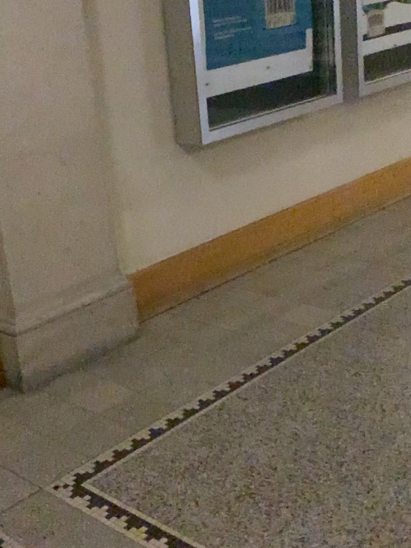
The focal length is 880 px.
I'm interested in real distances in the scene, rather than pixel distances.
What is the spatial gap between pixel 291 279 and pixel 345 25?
1393mm

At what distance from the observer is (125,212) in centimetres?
381

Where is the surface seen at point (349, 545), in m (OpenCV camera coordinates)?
(0.37, 0.70, 2.34)

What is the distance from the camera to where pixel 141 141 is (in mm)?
3798

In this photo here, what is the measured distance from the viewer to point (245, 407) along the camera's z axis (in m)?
3.09

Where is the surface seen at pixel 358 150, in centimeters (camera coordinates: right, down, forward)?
(86, -70, 494)

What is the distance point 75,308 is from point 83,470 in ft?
2.80

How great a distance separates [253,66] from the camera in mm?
4117

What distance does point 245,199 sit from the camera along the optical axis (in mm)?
4378

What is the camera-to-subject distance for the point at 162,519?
2.51 m

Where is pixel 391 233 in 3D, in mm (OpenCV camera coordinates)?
(990, -219, 4735)

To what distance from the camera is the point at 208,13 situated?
3.86 meters

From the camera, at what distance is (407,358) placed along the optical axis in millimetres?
3325

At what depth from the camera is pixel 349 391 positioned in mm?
3122
